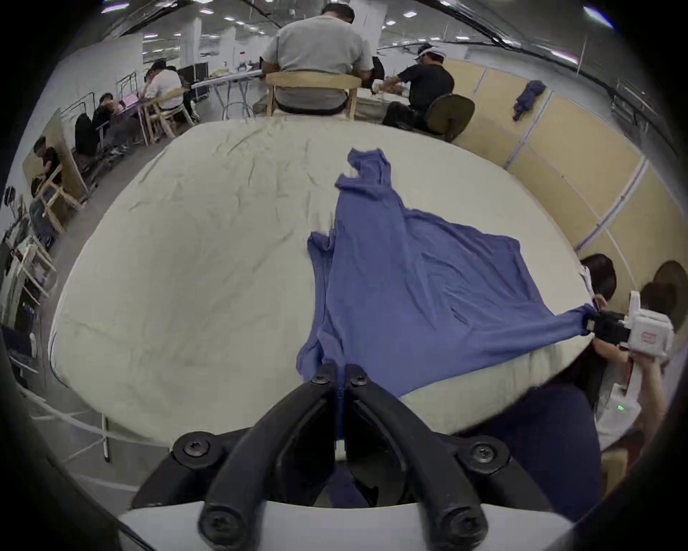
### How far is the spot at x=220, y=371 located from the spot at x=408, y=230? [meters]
0.393 meters

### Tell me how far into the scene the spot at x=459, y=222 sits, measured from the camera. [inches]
17.4 inches

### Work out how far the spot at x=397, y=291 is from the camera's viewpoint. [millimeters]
304 millimeters

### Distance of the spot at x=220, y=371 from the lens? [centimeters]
20.6 centimeters

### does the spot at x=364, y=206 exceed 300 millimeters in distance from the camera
yep

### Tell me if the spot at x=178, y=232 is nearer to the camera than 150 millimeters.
nope

